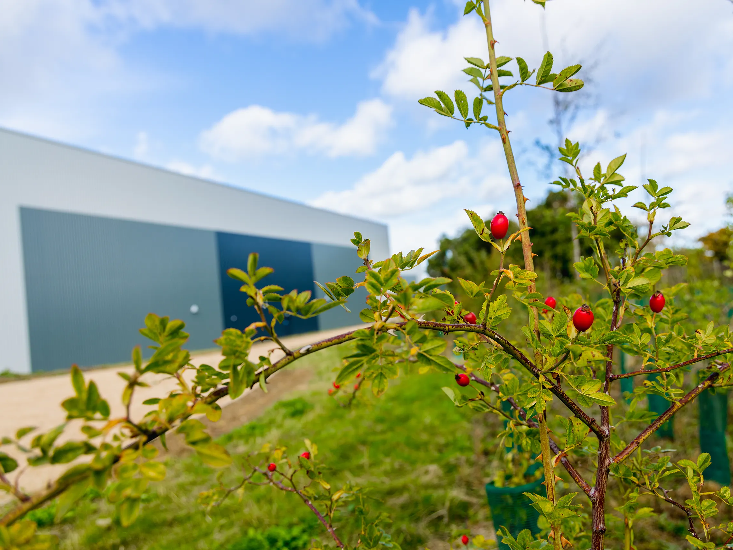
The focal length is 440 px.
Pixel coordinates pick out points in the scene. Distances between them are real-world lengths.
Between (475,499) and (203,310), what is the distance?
644 inches

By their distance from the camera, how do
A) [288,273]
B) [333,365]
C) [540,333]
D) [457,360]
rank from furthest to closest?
[288,273] > [333,365] > [457,360] > [540,333]

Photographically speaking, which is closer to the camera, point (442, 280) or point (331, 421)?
point (442, 280)

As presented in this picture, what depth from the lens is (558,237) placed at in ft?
42.9

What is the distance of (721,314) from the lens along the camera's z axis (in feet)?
11.8

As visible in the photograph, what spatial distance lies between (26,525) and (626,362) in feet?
17.6

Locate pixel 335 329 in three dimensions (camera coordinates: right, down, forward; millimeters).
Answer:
(-1763, 3135, 25592)

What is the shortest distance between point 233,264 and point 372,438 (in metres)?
16.5

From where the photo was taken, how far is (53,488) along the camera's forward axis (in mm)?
464

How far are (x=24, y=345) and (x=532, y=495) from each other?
50.2 ft

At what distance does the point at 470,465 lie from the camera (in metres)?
3.22

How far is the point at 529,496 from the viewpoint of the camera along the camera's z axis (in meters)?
0.85

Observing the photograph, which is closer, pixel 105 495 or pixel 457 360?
pixel 457 360

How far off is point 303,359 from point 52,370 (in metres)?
7.69

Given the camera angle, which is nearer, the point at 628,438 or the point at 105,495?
the point at 628,438

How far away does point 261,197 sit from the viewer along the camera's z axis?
2153 centimetres

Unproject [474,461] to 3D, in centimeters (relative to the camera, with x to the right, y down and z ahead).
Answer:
(80, 139, 328)

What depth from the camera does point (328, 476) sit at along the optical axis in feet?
10.7

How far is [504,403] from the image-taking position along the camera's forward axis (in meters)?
1.93

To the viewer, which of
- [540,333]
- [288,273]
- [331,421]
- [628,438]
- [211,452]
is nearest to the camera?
[211,452]

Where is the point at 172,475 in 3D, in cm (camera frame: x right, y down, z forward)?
(-160, 166, 374)

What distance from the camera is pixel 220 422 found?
231 inches

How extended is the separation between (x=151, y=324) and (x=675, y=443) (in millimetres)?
3503
